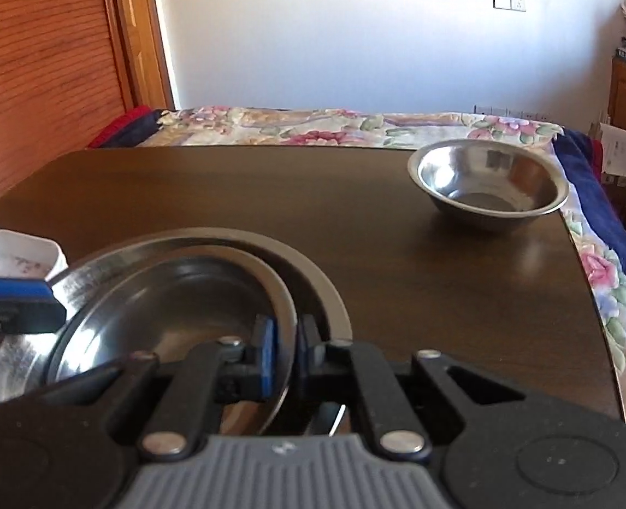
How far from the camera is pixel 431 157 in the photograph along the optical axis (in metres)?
0.326

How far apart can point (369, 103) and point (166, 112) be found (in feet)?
3.593

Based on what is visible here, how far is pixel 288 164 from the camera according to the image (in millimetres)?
417

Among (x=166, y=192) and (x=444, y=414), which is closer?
(x=444, y=414)

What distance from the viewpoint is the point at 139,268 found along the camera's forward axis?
0.191 meters

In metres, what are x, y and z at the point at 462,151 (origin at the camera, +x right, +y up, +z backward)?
(0.131, 0.088, -0.328)

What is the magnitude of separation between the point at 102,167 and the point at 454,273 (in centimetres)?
44.6

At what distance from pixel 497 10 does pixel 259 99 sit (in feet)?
4.599

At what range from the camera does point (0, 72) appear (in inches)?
29.60

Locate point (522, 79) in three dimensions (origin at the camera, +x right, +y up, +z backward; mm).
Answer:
(1071, 855, -1700)

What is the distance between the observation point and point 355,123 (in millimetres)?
1290

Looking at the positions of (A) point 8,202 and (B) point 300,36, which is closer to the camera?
(A) point 8,202

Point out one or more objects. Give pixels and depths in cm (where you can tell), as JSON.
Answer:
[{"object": "smaller steel bowl", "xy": [491, 182], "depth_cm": 32.0}, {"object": "white square dish", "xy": [10, 259], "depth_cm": 28.5}, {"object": "larger outer bowl", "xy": [322, 286]}, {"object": "inner bowl", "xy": [173, 302], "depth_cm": 19.2}]

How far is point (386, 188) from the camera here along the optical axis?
14.23 inches

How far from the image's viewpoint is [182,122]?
53.13 inches

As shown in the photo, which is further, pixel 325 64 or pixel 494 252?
pixel 325 64

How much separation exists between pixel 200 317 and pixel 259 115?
4.465 ft

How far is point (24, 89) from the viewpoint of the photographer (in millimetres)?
848
